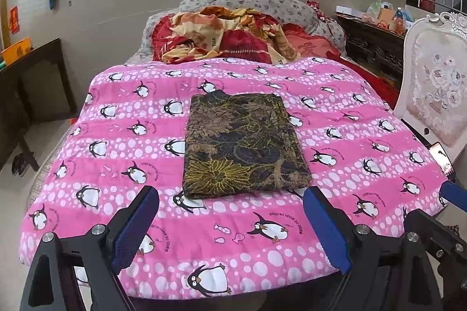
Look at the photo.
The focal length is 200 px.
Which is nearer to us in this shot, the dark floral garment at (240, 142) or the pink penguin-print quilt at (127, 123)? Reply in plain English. Comparing the dark floral garment at (240, 142) and the pink penguin-print quilt at (127, 123), the smaller distance from the camera belongs to the dark floral garment.
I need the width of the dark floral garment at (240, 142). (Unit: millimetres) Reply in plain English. The span of the dark floral garment at (240, 142) from edge to edge is 231 mm.
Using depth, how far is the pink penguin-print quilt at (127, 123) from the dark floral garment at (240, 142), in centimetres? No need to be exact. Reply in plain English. The actual distance between the pink penguin-print quilt at (127, 123) and the dark floral garment at (240, 142) is close to 29 cm.
